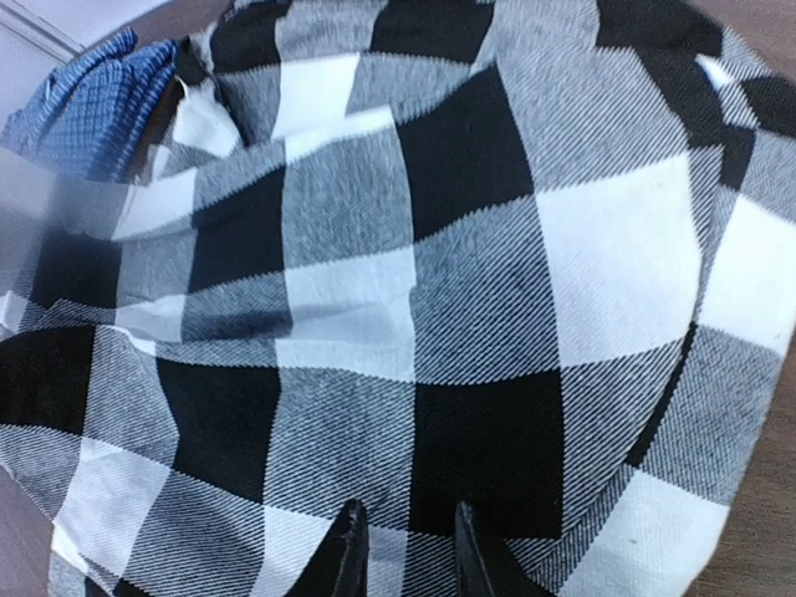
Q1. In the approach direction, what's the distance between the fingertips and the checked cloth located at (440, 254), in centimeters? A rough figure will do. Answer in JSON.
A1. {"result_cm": 4}

